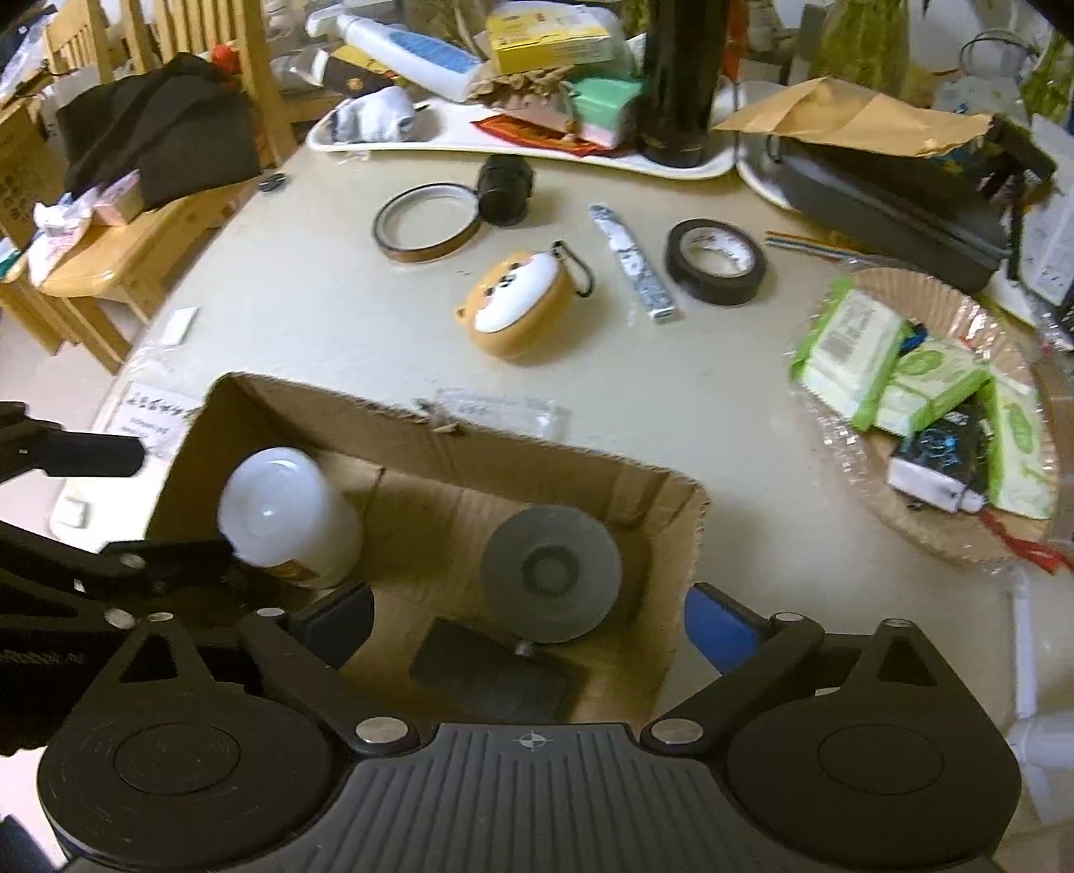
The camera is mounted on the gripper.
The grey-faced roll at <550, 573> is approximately 2 inches in width.
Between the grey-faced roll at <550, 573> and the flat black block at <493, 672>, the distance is 2 inches.
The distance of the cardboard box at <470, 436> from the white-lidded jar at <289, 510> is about 3 inches.
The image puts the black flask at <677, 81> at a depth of 12 inches.
